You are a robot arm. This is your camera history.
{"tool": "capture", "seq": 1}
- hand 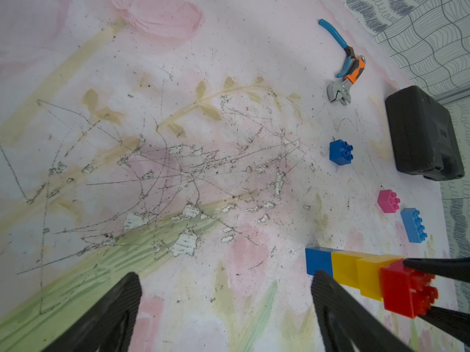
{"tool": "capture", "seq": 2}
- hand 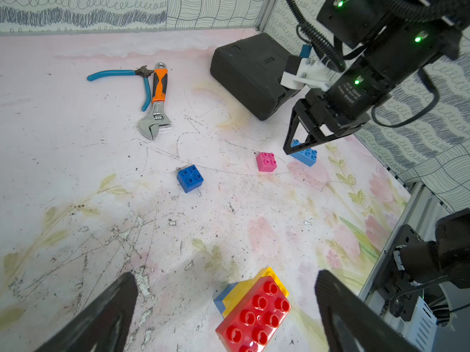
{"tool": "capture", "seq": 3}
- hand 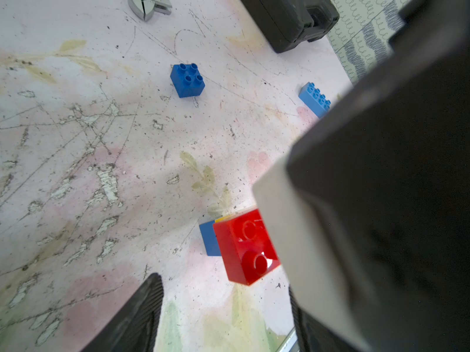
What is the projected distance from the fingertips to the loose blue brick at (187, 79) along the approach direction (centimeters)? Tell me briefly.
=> About 20.2 centimetres.
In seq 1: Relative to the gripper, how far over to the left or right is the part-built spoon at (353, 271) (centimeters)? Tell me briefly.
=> Approximately 13.8 centimetres right.
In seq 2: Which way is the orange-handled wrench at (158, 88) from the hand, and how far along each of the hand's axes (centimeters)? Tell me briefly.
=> About 13.6 centimetres left, 4.7 centimetres up and 36.5 centimetres forward.
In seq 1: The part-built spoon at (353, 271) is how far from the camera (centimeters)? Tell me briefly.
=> 21.4 centimetres or so.
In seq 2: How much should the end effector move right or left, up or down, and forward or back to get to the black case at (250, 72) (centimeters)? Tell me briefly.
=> To get to the black case at (250, 72): 5.4 centimetres right, 7.2 centimetres up and 42.8 centimetres forward.
